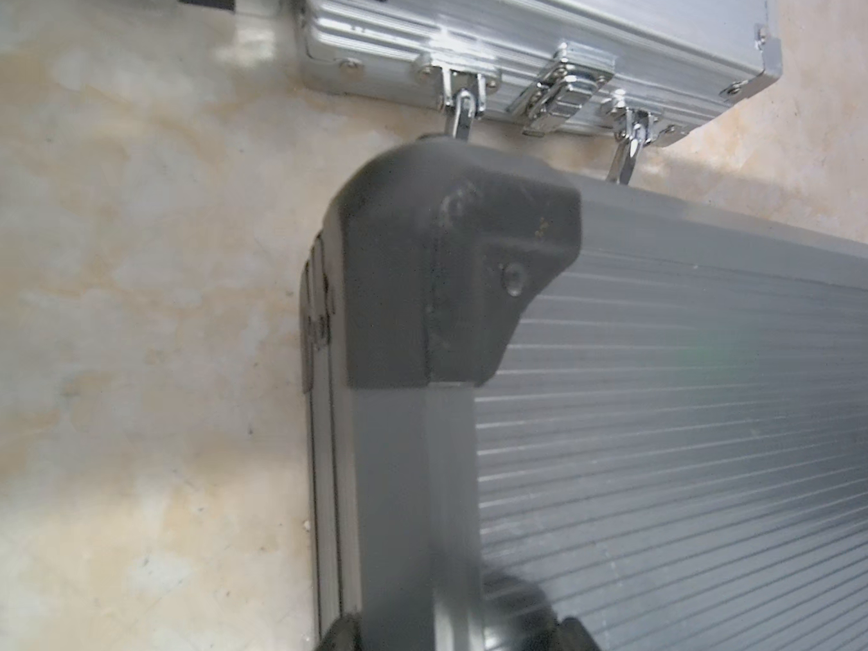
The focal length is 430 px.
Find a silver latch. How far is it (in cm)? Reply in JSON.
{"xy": [577, 69], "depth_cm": 16.1}
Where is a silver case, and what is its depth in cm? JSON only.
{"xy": [689, 40], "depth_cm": 16.6}
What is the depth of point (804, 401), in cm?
14.8
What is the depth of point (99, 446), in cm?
13.2
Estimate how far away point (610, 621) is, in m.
0.100
